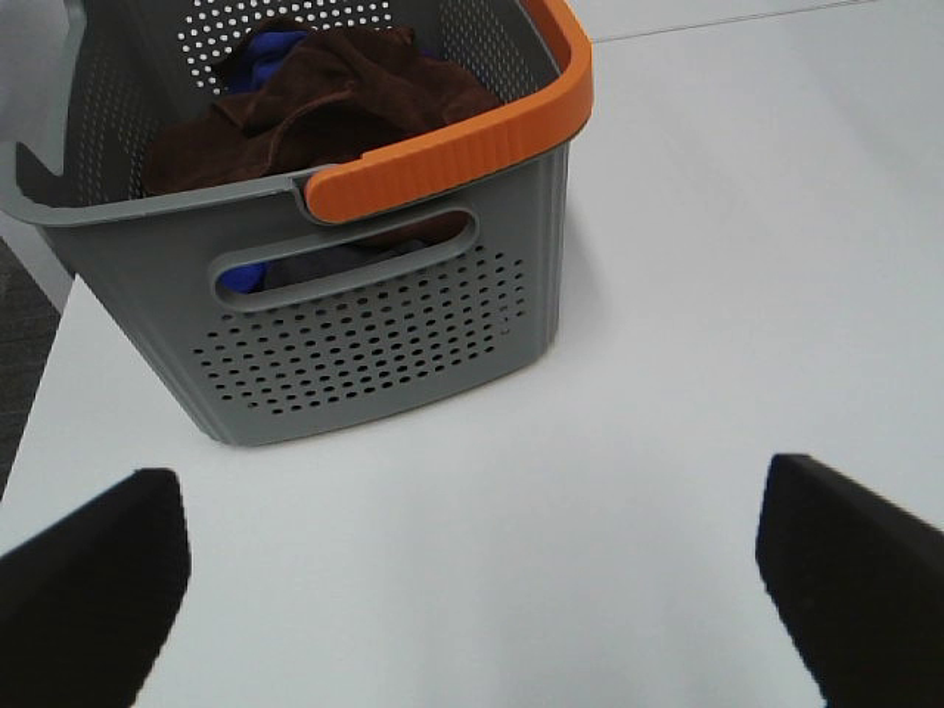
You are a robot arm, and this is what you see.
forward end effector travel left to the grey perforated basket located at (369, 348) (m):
0.250
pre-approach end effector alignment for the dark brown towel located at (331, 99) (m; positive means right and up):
[-0.080, 0.041]
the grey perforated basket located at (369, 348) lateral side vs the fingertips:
left
